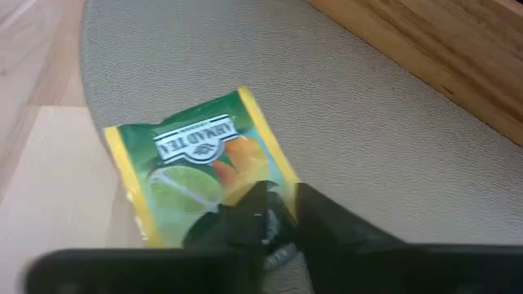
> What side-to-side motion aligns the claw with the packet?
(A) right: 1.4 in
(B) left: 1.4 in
(B) left: 1.4 in
